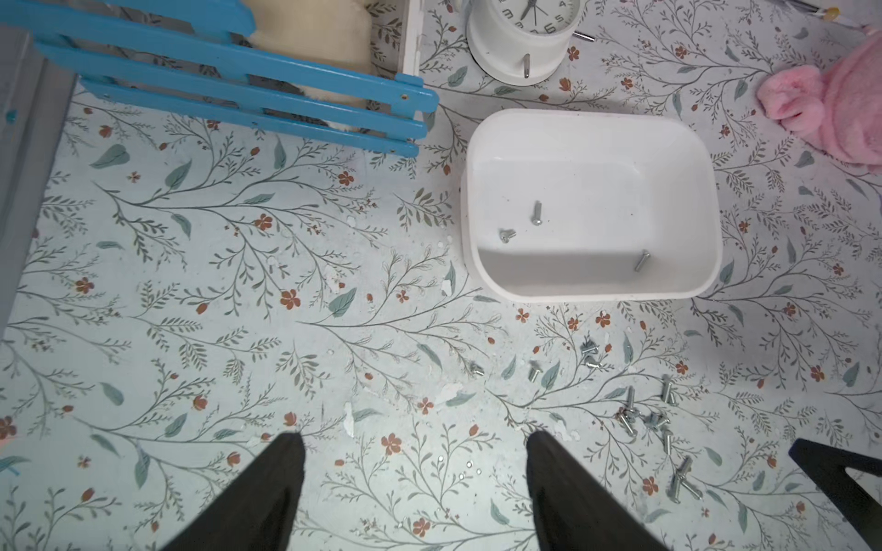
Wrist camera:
What is the depth gap between the gripper fingertips and the alarm clock at (519, 33), along the approach direction only?
(A) 12.2cm
(B) 47.6cm
(C) 30.2cm
(D) 19.2cm
C
How big a vertical shift, in the gripper's frame, aims the gripper at the alarm clock at (519, 33)?
(A) down: 14.8cm
(B) up: 14.8cm
B
Could you tell me how far to the left or right the alarm clock at (519, 33) is from the fingers?
(A) right: 9.4cm
(B) left: 9.4cm
A
